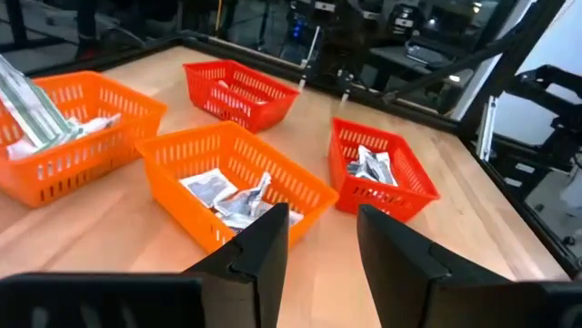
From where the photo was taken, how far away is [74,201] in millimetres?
255

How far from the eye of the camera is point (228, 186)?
315 millimetres

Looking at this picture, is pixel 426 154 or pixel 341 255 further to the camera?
pixel 426 154

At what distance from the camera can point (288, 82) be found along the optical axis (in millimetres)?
713

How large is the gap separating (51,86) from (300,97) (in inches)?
17.34

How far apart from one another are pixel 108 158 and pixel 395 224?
0.964 ft

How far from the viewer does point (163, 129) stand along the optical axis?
0.382 meters

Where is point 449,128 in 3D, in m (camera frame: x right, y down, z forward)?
(0.388, -0.095, 0.729)

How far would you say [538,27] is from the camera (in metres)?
0.580

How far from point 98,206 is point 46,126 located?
0.107m

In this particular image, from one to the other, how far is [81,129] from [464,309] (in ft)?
1.197

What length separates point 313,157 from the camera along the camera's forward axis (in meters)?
0.436

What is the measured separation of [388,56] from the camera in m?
1.103

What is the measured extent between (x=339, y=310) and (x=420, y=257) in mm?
194

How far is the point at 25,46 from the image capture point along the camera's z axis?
245.5 centimetres

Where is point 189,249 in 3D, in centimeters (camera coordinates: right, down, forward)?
(-8.9, 7.0, 25.0)

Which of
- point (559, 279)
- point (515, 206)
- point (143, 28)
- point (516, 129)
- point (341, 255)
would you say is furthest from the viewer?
point (143, 28)

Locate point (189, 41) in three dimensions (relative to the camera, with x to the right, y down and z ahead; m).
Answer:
(-0.257, -0.309, 0.721)

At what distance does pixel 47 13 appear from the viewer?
2.942 metres

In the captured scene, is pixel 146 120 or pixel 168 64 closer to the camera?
pixel 146 120

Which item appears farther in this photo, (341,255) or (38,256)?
(341,255)

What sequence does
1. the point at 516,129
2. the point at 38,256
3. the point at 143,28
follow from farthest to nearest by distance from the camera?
1. the point at 143,28
2. the point at 516,129
3. the point at 38,256

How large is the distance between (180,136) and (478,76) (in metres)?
0.675
